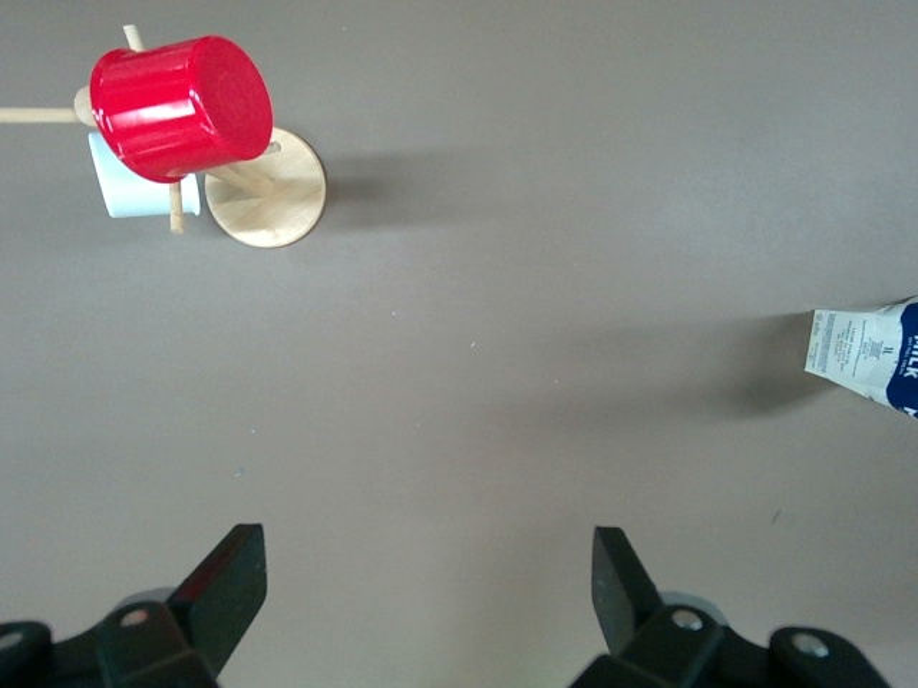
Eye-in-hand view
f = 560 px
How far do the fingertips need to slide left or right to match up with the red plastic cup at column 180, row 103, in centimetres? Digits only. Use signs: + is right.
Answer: -14.0
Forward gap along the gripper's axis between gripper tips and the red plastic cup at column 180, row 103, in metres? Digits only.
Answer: 0.143
